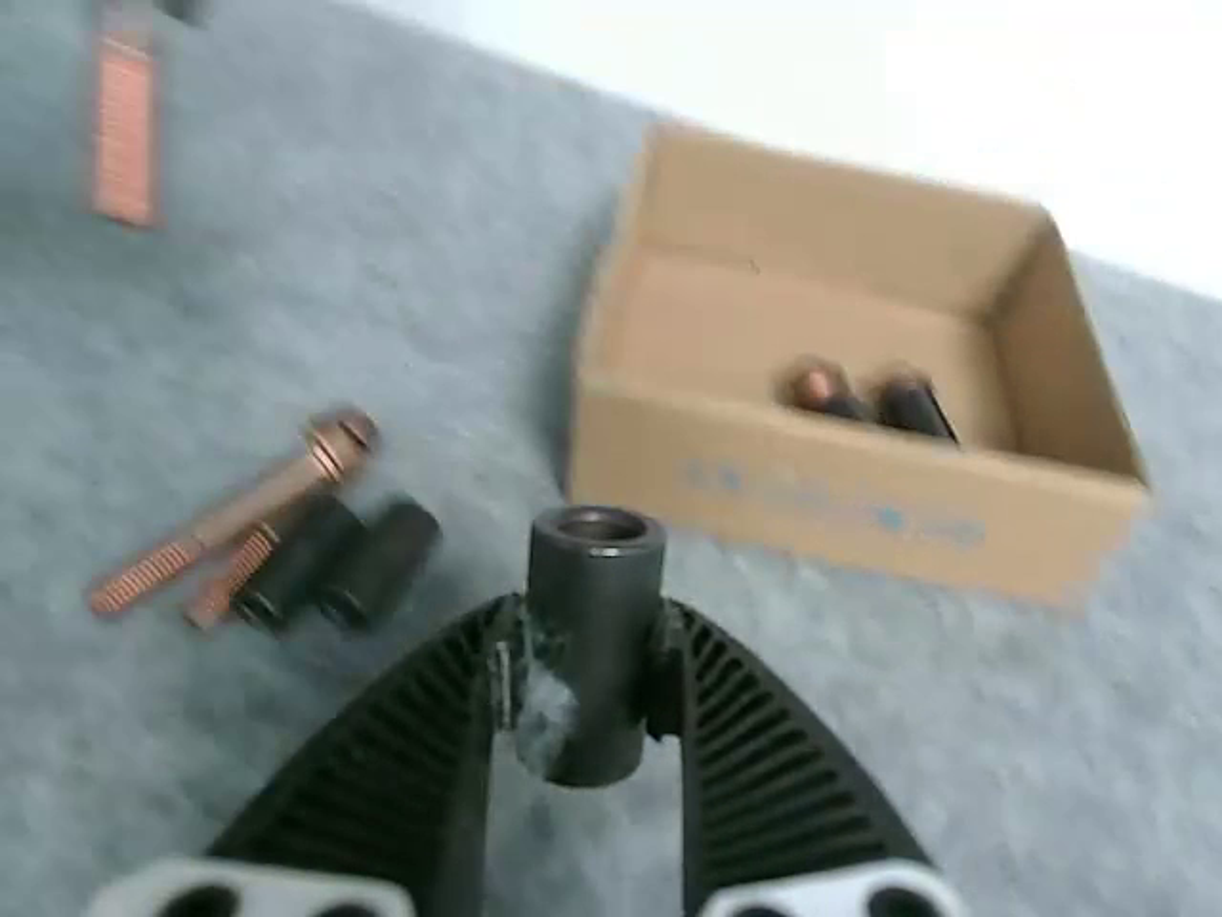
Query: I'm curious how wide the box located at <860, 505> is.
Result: Approx. 0.155 m.
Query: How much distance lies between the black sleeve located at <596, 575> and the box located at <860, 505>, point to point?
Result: Approx. 0.135 m.
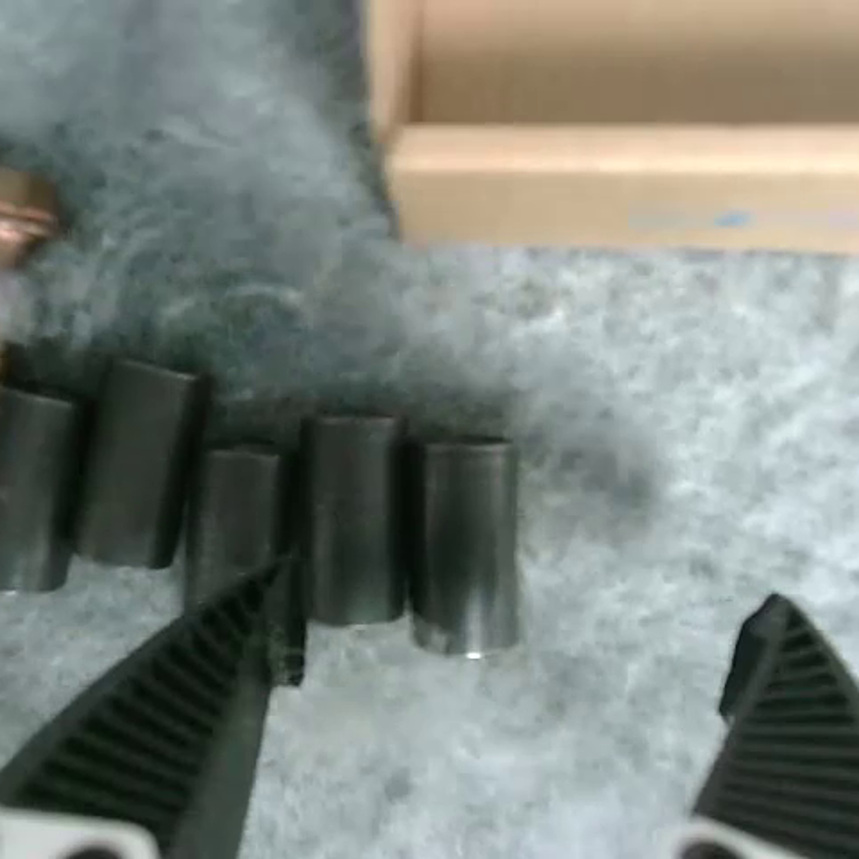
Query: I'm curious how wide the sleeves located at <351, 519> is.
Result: Approx. 0.017 m.
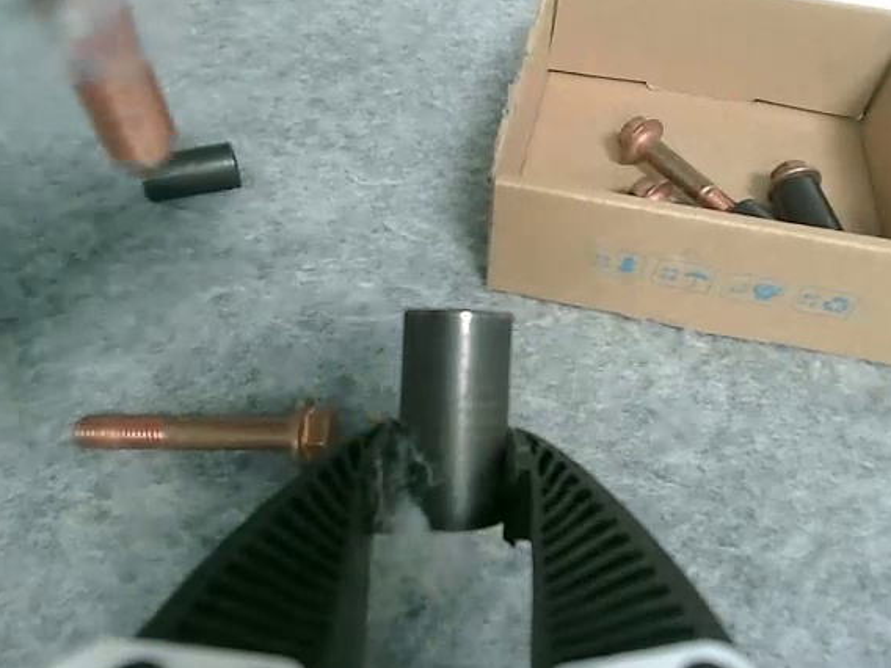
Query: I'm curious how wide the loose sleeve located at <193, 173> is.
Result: Approx. 0.018 m.
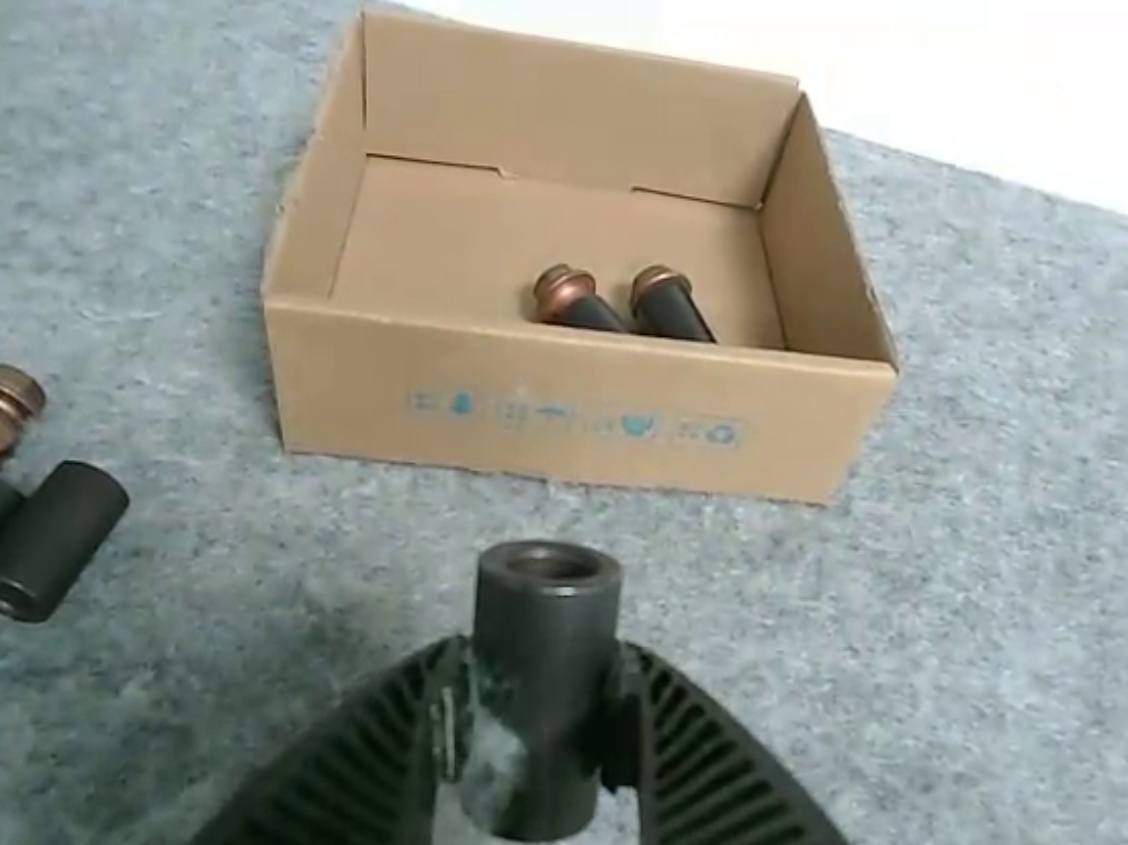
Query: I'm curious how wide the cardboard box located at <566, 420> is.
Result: Approx. 0.154 m.
